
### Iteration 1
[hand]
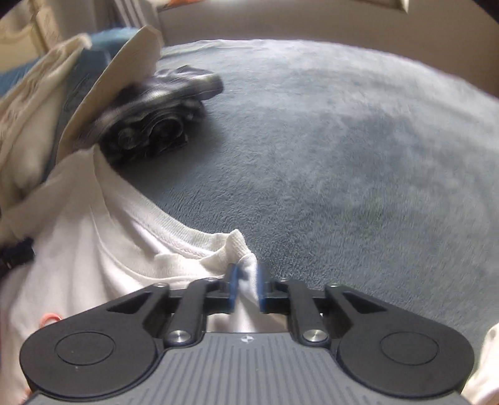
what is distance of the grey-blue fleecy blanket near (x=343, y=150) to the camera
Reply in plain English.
The distance from the camera to the grey-blue fleecy blanket near (x=343, y=150) is 214 mm.

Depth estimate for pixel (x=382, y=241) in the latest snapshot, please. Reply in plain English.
Looking through the camera, pixel (x=382, y=241) in the latest snapshot is about 157 mm away.


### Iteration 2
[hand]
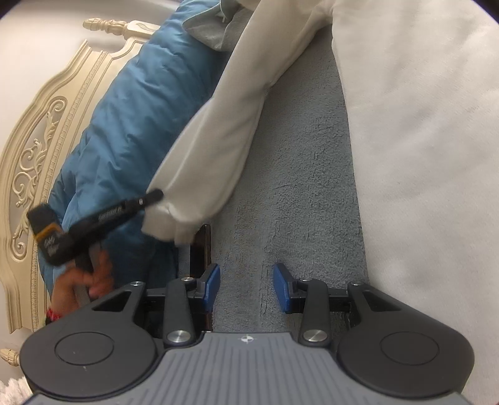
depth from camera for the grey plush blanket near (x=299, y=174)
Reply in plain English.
In this image, the depth of the grey plush blanket near (x=299, y=174) is roughly 156 mm.

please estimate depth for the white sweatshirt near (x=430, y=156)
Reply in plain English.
The distance between the camera and the white sweatshirt near (x=430, y=156) comes out to 71 mm.


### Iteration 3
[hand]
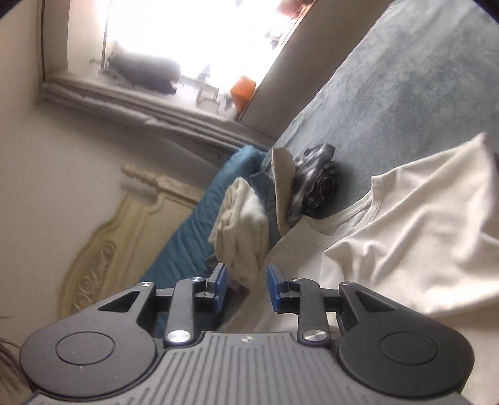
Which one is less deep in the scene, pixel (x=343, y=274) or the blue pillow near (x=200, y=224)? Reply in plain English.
Weighing pixel (x=343, y=274) against the blue pillow near (x=200, y=224) for camera distance, the nearer is pixel (x=343, y=274).

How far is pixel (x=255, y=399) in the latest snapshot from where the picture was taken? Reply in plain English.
Pixel (x=255, y=399) in the latest snapshot has a depth from the camera of 37 mm.

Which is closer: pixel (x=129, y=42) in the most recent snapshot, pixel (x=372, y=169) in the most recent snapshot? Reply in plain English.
Of pixel (x=129, y=42) in the most recent snapshot and pixel (x=372, y=169) in the most recent snapshot, the shallower in depth is pixel (x=372, y=169) in the most recent snapshot.

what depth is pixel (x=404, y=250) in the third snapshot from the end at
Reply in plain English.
The estimated depth of pixel (x=404, y=250) in the third snapshot from the end from the camera is 150 mm.

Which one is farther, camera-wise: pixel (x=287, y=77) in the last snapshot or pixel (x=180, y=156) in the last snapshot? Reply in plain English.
Comparing how far pixel (x=287, y=77) in the last snapshot and pixel (x=180, y=156) in the last snapshot are from the camera, the farther is pixel (x=180, y=156) in the last snapshot.

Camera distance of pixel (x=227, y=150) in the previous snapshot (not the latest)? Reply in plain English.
The range from the camera to pixel (x=227, y=150) in the previous snapshot (not the latest) is 232 mm.

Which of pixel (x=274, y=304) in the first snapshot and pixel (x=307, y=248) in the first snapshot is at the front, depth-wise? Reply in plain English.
From the camera's viewpoint, the closer of pixel (x=274, y=304) in the first snapshot and pixel (x=307, y=248) in the first snapshot is pixel (x=274, y=304) in the first snapshot.

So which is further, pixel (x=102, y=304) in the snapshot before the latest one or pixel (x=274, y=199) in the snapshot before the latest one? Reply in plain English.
Between pixel (x=274, y=199) in the snapshot before the latest one and pixel (x=102, y=304) in the snapshot before the latest one, the one that lies farther from the camera is pixel (x=274, y=199) in the snapshot before the latest one.

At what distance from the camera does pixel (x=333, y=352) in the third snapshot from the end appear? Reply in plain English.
The distance from the camera to pixel (x=333, y=352) in the third snapshot from the end is 55 mm.

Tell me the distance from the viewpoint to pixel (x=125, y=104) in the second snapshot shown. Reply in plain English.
The camera sees pixel (x=125, y=104) in the second snapshot shown at a depth of 392 mm.

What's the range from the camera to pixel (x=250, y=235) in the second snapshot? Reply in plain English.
The z-distance from the camera to pixel (x=250, y=235) in the second snapshot is 200 mm.

